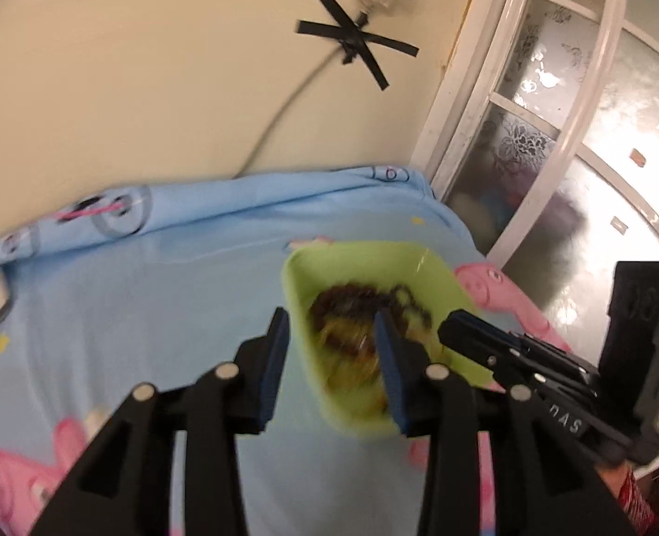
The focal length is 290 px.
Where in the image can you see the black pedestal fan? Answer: This image doesn't seem to have a black pedestal fan in it.
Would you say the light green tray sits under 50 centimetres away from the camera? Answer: yes
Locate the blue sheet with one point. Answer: x=141, y=309
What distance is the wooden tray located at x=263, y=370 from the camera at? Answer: I don't see a wooden tray.
